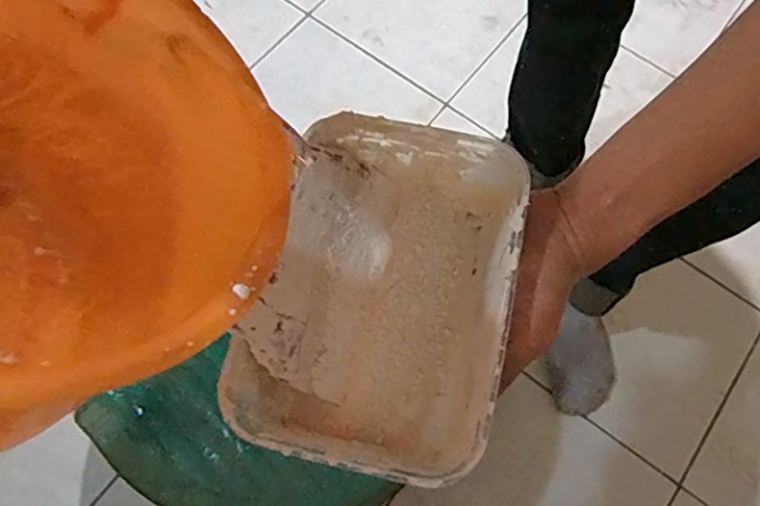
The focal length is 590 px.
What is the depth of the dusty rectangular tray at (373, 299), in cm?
29.3
